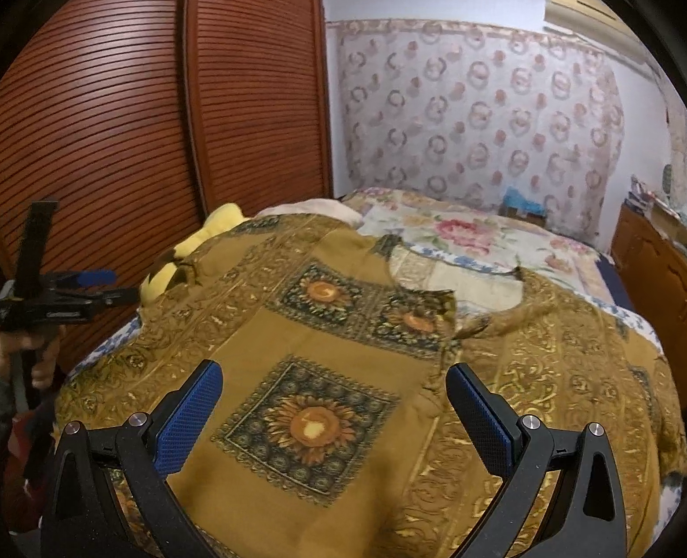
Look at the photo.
> Give me the direct distance from the spot at pixel (340, 70) to the spot at pixel (513, 238). Report lengths in m. Just the number.
1.819
> Roughly how far is the spot at pixel (553, 173) from the spot at pixel (180, 443) in the actual scene? Report lengths in m. Just the number.
2.209
> At what distance from the camera does the spot at pixel (342, 112) appear? Report lengths in m. Just the number.
1.940
> I'd like the distance from the camera to the spot at pixel (553, 173). Report lengths in m. Just the number.
1.402
> Please report the distance between the lens and the spot at pixel (180, 443). Report lengths in m. Just the number.
0.063
> Please compute the straight-line distance between the spot at pixel (342, 112) and the spot at pixel (247, 226). Report lengths in m. Just the number.
2.036
> The spot at pixel (340, 70): how much farther than the spot at pixel (516, 376)? Report lengths in m. Just the number.
1.536
